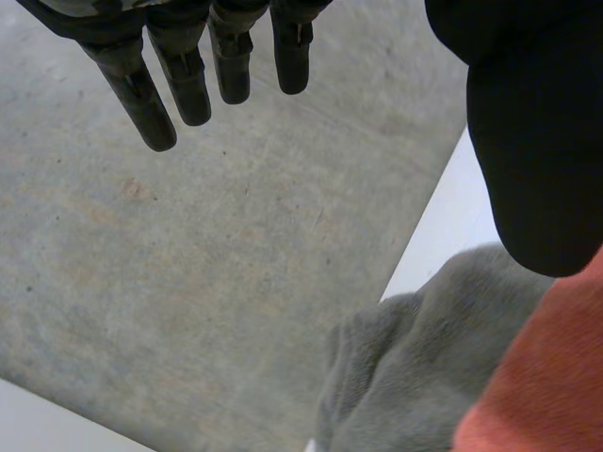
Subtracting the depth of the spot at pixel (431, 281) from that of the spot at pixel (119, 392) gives 22 cm.
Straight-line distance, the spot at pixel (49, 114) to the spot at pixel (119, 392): 42 cm.
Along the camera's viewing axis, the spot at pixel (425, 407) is 23 cm out.
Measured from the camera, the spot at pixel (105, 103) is 55 cm away.
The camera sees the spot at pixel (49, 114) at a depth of 54 cm.
